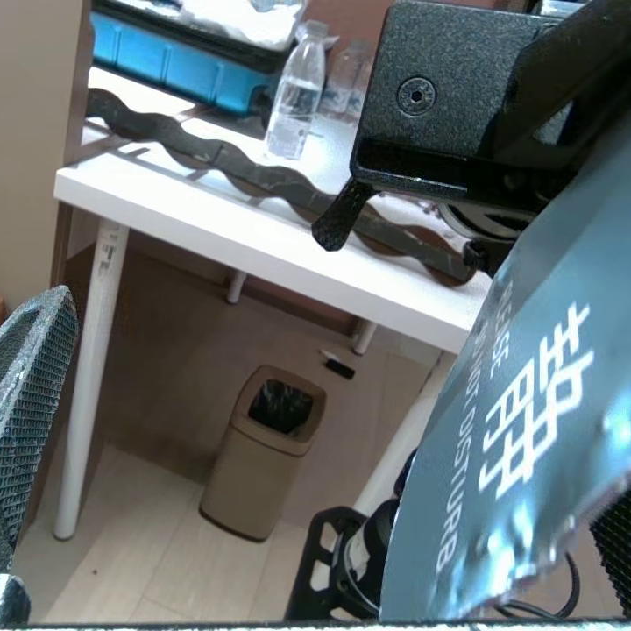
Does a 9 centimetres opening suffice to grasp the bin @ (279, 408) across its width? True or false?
False.

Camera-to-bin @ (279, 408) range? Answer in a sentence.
In this image, the depth of the bin @ (279, 408) is roughly 117.9 centimetres.

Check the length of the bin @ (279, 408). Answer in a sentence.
Based on the photo, the length of the bin @ (279, 408) is estimated at 34.1 centimetres.

